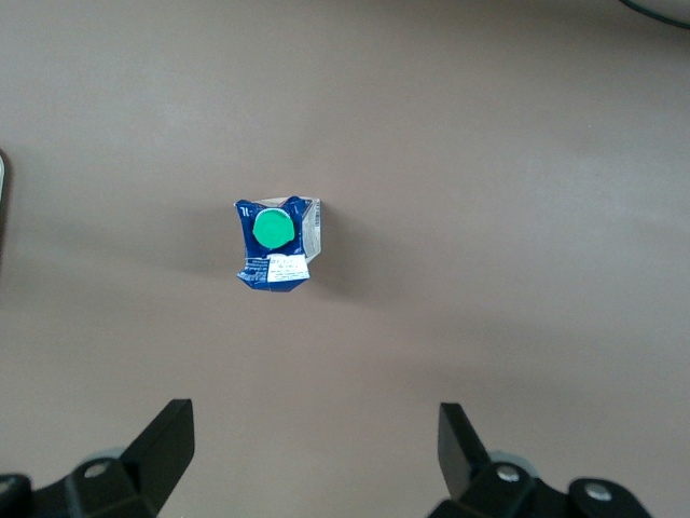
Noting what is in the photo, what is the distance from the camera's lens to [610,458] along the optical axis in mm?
591

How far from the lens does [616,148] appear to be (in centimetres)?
53.4

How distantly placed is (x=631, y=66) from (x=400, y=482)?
0.63 metres

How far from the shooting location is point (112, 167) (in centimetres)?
53.2

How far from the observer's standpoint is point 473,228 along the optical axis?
0.55 m

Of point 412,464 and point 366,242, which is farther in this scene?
point 412,464

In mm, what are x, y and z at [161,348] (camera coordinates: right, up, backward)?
(-254, -119, -565)

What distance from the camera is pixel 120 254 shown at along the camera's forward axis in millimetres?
547

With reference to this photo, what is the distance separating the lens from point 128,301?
55.5 centimetres

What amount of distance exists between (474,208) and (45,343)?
0.60 m

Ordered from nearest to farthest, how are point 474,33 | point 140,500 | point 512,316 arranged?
point 140,500 → point 474,33 → point 512,316

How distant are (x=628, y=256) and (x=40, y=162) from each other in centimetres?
77.9

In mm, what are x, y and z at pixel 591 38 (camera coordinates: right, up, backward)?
(305, 278, -516)

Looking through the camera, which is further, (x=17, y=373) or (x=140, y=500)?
(x=17, y=373)

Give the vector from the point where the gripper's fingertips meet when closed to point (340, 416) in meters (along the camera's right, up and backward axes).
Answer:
(0.000, -0.156, -0.415)

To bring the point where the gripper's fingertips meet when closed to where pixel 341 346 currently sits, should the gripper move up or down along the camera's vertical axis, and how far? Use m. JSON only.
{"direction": "down", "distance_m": 0.057}

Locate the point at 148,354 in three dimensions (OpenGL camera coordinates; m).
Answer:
(-0.272, -0.128, -0.566)

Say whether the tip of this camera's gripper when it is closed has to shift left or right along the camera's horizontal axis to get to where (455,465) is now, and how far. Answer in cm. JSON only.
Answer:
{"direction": "right", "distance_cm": 4.3}

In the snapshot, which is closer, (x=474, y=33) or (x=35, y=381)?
(x=474, y=33)

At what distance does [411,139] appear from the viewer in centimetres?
53.1

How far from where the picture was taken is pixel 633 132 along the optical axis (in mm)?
532

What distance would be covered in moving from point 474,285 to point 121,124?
50.2 centimetres

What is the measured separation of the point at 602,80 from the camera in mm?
523

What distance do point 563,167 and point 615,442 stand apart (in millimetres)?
396

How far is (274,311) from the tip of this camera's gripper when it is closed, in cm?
40.5

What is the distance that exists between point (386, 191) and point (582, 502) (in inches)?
18.44

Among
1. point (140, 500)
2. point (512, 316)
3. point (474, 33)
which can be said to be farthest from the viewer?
point (512, 316)
